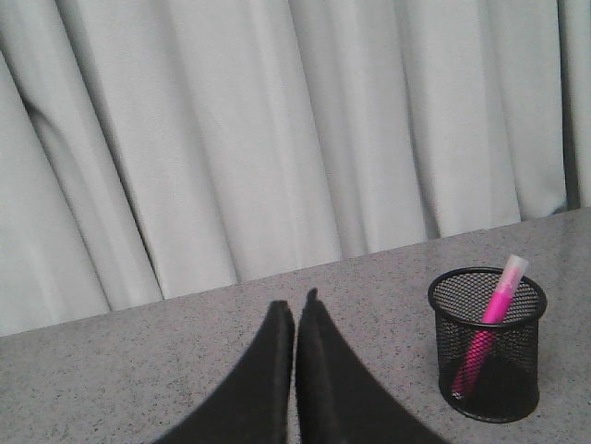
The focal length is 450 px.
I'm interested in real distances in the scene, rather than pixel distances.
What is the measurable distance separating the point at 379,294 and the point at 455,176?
22.2 centimetres

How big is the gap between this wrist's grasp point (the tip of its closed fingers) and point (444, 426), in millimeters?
322

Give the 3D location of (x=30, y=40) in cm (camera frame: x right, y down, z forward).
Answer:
(-29.8, -18.3, 51.6)

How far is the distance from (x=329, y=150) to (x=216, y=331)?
11.40 inches

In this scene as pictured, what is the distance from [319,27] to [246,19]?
9.9 centimetres

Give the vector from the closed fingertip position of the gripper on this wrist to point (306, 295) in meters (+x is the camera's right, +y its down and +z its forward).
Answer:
(0.014, 0.088, 0.484)

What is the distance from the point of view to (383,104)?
24.31 inches

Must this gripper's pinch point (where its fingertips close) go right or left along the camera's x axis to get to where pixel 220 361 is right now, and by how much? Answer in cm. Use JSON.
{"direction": "left", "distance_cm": 8.3}

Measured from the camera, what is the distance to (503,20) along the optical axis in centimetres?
65.0

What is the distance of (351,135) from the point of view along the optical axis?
2.090 feet

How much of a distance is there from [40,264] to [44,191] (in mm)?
99

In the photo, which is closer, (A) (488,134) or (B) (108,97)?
(B) (108,97)

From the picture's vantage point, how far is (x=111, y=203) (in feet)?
1.906

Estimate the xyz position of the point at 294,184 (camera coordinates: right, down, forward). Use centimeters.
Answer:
(-0.3, -2.6, 61.6)

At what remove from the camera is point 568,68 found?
684 millimetres

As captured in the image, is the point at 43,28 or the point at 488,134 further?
the point at 488,134

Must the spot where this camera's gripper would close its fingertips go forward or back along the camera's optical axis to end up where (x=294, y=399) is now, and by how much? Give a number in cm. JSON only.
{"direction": "back", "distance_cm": 1.7}

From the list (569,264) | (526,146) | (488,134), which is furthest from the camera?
(526,146)

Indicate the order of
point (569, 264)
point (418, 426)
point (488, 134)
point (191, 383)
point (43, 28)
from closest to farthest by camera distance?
1. point (418, 426)
2. point (191, 383)
3. point (43, 28)
4. point (569, 264)
5. point (488, 134)

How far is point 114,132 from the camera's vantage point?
0.569 m

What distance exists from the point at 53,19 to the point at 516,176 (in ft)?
2.211

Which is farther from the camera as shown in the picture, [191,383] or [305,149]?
[305,149]

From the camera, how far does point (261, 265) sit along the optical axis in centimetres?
68.6

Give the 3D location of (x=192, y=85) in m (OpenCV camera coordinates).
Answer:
(-0.135, -0.154, 0.597)

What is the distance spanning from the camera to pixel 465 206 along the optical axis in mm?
687

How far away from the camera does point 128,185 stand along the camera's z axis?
590mm

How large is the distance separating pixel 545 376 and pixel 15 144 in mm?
613
